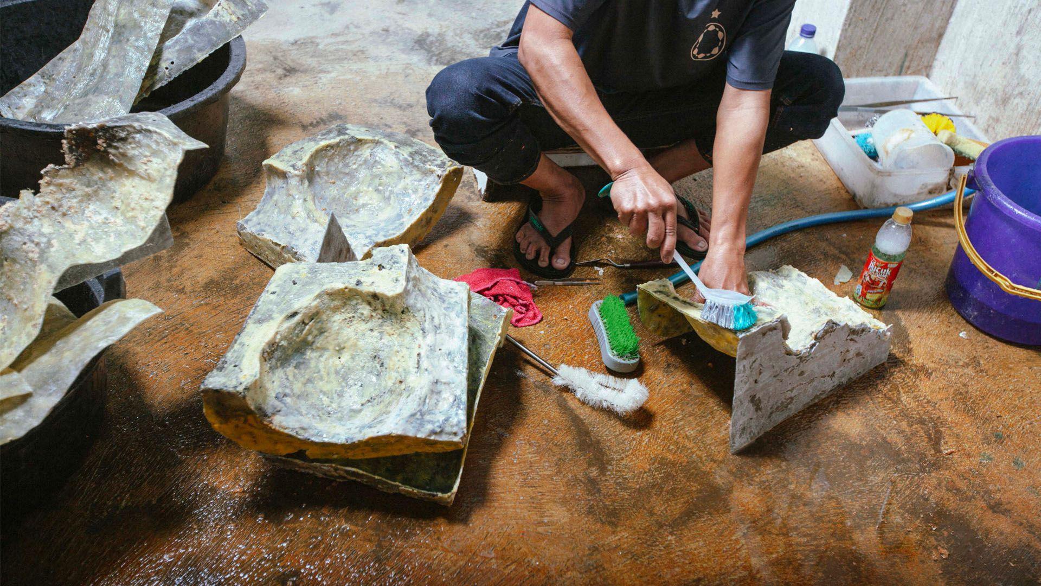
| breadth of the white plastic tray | 0.31m |
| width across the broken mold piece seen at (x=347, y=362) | 0.39m |
